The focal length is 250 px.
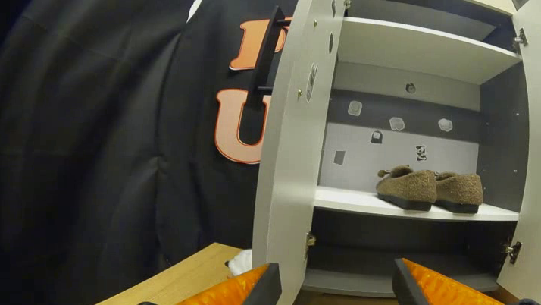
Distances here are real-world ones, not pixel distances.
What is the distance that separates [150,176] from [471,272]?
1.096 m

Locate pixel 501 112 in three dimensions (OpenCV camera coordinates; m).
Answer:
(0.594, -0.129, 0.415)

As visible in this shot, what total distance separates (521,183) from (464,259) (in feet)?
0.966

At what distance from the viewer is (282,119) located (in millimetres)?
199

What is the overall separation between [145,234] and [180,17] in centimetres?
110.6

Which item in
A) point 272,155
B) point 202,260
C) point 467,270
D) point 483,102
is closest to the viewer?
point 272,155

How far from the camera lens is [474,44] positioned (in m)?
0.365

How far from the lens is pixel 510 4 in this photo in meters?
0.295

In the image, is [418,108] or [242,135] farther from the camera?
[242,135]

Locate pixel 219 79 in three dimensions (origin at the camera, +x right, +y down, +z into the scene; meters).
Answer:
(-0.233, -0.347, 0.986)

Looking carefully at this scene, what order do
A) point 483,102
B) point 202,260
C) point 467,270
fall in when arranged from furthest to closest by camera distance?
point 202,260
point 483,102
point 467,270

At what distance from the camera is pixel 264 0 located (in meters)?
1.023

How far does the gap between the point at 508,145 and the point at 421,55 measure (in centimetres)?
35.7

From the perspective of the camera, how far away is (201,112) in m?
0.996

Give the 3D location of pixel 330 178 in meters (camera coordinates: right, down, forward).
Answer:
(0.173, 0.087, 0.684)

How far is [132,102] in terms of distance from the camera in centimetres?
81.6

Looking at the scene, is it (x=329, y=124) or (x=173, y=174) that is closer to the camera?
(x=329, y=124)

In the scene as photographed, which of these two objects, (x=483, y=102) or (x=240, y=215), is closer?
(x=483, y=102)

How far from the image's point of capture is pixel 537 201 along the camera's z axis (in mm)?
231

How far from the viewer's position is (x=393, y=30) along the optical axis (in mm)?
444

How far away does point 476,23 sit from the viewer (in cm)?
43.4

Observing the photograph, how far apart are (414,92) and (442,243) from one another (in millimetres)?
525

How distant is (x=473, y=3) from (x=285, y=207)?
28.98 inches
